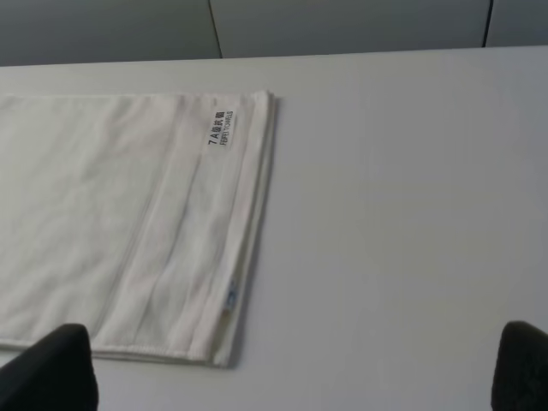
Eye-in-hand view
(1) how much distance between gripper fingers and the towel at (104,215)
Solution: 43.1 cm
